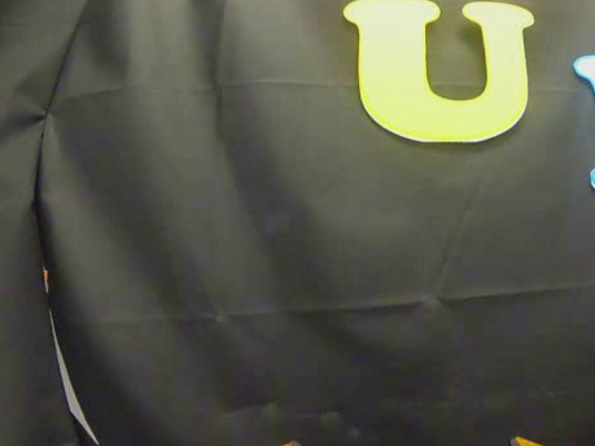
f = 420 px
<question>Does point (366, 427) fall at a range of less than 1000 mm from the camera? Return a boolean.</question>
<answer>True</answer>
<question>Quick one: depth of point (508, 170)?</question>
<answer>611 mm.</answer>
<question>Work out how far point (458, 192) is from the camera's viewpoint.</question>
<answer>622 mm.</answer>
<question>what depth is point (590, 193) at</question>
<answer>577 mm.</answer>
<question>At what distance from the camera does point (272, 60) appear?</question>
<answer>642 mm.</answer>
